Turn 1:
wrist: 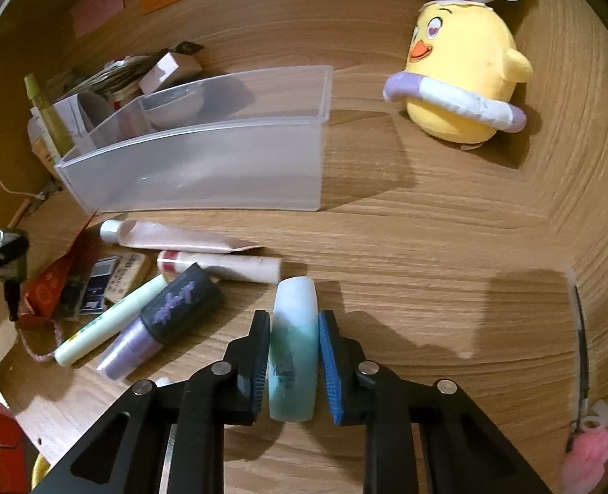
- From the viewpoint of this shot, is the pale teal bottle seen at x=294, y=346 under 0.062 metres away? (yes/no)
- No.
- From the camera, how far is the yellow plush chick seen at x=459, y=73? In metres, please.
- That's 0.16 metres.
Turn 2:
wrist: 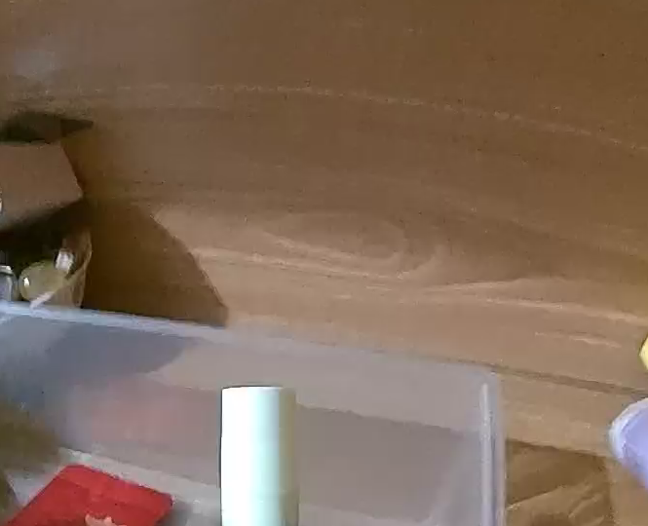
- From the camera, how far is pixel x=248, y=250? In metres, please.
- The depth is 0.31 metres.
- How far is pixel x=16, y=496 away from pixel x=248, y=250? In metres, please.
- Approximately 0.16 metres.
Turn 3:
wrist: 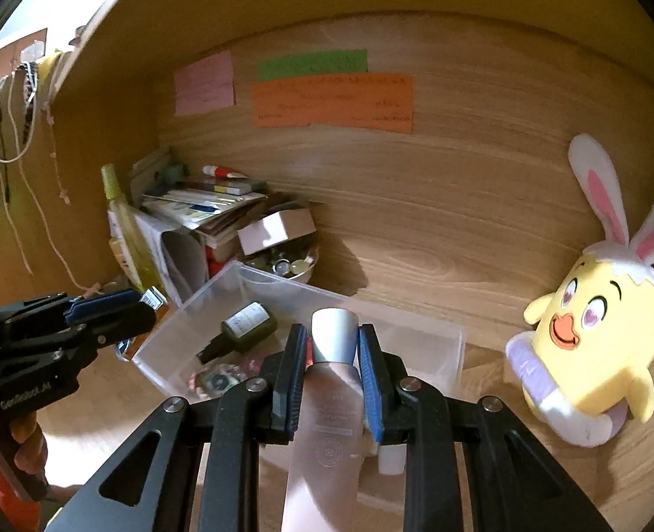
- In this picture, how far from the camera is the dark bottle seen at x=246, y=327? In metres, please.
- 0.27 metres or so.
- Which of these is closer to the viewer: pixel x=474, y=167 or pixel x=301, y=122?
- Pixel x=474, y=167 is closest.
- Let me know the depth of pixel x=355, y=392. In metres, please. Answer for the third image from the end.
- 0.07 metres from the camera.
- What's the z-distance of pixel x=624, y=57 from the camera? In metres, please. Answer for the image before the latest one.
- 0.22 metres, roughly.
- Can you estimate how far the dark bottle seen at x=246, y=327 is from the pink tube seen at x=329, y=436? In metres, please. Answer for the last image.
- roughly 0.20 metres
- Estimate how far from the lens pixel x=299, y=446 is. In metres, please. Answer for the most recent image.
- Around 0.09 metres.
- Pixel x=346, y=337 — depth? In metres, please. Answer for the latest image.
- That's 0.12 metres.
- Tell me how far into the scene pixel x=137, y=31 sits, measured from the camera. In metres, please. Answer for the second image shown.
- I'd estimate 0.26 metres.
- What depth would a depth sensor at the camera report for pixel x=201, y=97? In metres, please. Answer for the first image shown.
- About 0.26 metres.
